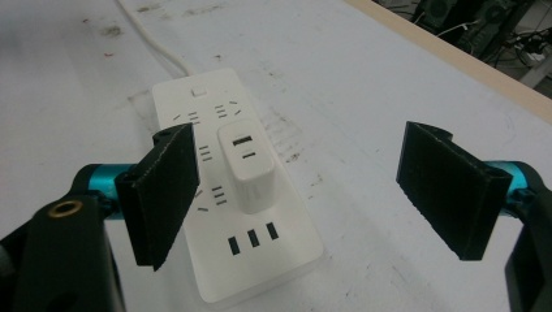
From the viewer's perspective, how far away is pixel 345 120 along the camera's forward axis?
30.3 centimetres

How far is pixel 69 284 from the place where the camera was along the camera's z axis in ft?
0.157

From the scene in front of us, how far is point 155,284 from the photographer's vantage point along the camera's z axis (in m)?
0.203

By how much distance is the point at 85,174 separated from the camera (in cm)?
8.2

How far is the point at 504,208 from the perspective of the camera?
7.9cm

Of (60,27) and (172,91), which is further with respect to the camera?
(60,27)

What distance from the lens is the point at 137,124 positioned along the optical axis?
29.0cm

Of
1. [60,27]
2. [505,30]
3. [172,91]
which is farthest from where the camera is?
[505,30]

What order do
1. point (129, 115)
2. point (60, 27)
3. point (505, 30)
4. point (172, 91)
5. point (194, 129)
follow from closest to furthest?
point (194, 129), point (172, 91), point (129, 115), point (60, 27), point (505, 30)

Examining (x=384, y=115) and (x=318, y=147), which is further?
(x=384, y=115)

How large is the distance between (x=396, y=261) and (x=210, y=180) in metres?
0.158

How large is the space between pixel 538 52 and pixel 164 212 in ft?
6.766

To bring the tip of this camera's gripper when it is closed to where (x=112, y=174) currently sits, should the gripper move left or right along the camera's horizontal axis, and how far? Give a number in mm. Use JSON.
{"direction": "left", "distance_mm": 56}

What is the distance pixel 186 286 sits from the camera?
0.664ft

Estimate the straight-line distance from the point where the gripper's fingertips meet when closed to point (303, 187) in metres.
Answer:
0.144

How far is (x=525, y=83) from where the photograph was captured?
1.298m

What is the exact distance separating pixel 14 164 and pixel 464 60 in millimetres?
531

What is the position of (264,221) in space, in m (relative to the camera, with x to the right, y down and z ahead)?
(-0.008, 0.047, 0.202)

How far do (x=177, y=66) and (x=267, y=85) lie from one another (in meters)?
0.115

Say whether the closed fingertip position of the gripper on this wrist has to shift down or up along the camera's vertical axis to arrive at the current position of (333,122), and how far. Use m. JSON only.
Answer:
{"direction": "up", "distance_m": 0.041}

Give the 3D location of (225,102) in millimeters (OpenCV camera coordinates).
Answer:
(-48, -51, 272)

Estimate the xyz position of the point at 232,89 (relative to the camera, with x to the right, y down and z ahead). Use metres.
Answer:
(-0.043, -0.066, 0.282)

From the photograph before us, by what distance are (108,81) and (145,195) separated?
1.033 ft

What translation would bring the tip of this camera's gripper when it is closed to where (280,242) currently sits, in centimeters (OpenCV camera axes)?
(-0.5, 5.3, 8.1)

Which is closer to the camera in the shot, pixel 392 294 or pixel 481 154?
pixel 392 294

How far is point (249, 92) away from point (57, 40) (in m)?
0.273

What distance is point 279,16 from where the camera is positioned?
1.397ft
